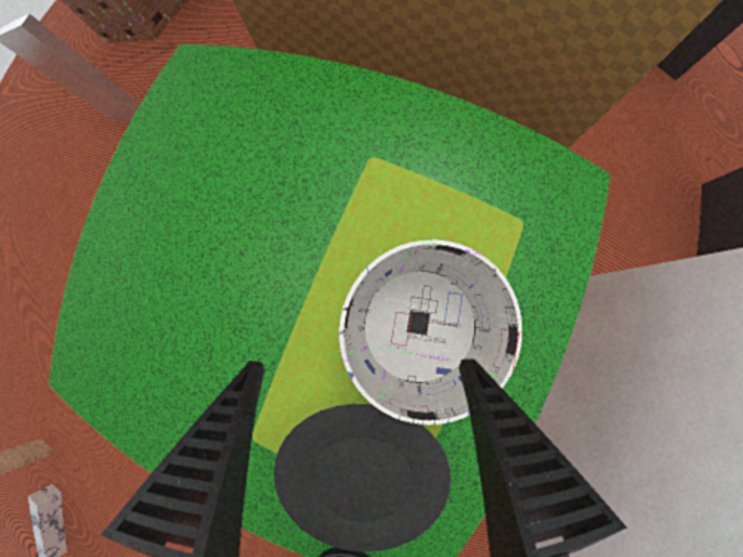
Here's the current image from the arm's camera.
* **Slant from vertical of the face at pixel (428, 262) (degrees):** 8
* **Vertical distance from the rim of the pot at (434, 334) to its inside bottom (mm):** 116
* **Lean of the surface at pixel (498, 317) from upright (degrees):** 5
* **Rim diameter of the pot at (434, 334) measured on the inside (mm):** 159
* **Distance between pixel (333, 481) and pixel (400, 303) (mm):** 254
